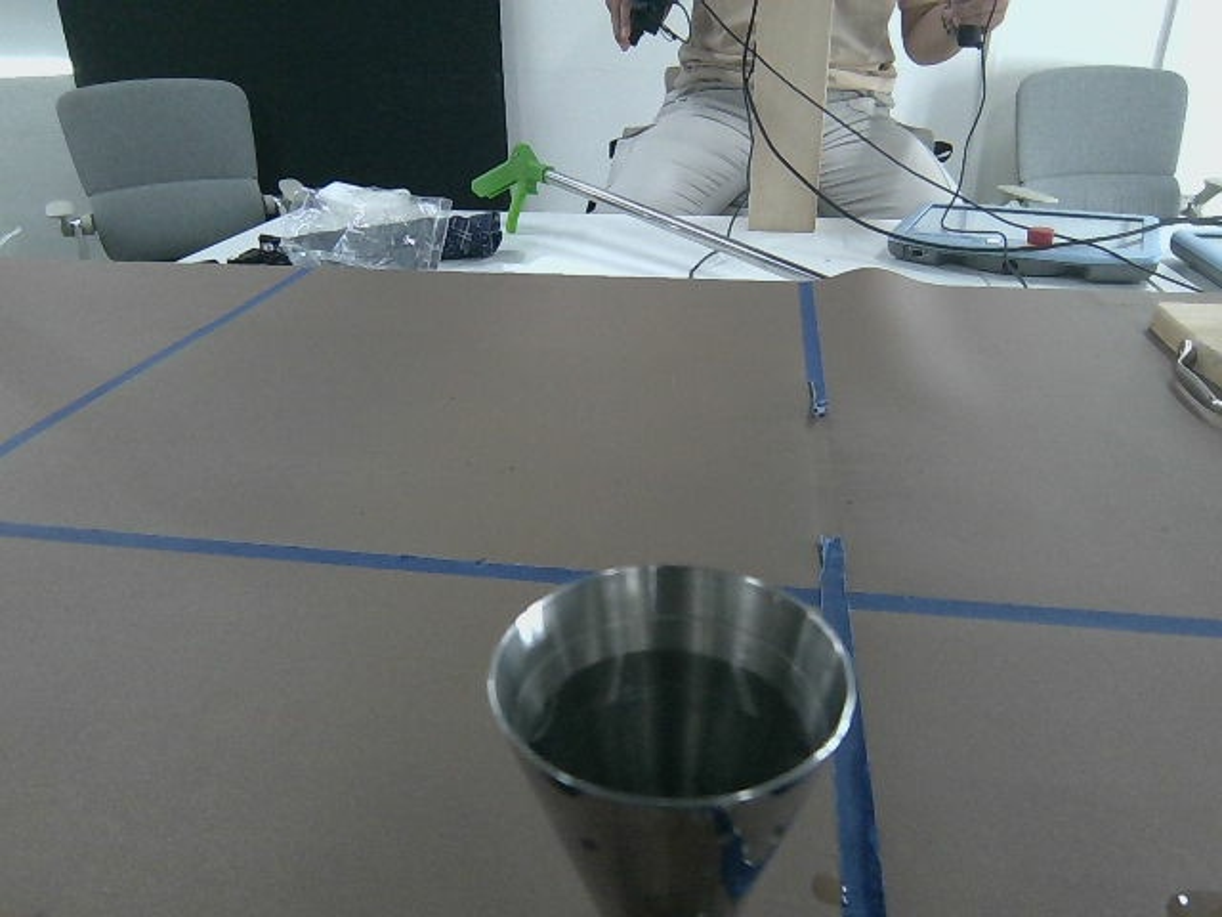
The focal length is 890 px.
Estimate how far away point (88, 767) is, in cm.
25.8
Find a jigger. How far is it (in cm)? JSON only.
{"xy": [673, 702], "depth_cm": 13.9}
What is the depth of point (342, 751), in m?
0.26
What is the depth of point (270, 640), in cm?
30.7
